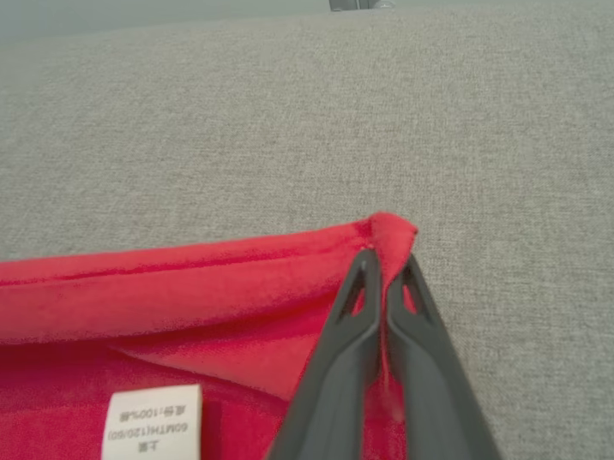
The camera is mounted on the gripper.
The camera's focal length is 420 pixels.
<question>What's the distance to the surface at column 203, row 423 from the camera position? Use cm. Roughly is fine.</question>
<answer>14 cm</answer>
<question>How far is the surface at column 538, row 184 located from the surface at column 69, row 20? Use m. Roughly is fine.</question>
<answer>0.80 m</answer>
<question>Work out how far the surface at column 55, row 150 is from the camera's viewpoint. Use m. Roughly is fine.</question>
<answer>0.25 m</answer>
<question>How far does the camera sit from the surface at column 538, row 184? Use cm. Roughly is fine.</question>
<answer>17 cm</answer>
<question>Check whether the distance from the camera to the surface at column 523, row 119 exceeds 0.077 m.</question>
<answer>yes</answer>
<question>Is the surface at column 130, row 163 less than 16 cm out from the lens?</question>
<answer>no</answer>
